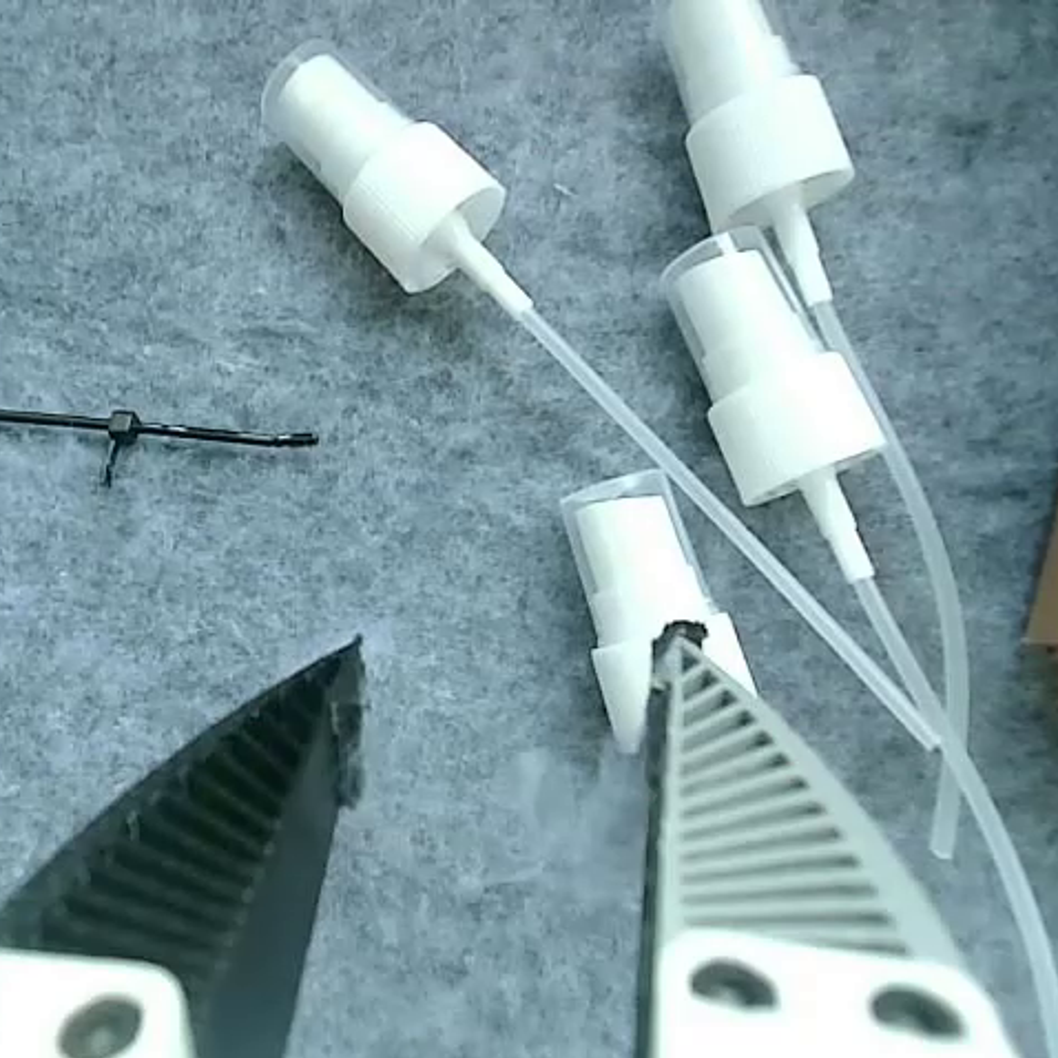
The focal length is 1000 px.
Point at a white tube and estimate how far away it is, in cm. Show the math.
Position in the image: (536, 326)
Endpoints: (526, 312), (936, 743)
Apparent size = √((936 - 526)² + (743 - 312)²) = 595 px
Actual size ≈ 9.5 cm
Depth = focal length · actual size / apparent size = 1000 · 9.5 / 595 = 16.0 cm
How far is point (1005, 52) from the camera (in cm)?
17.4
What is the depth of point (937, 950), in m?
0.079
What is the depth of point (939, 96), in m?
0.174
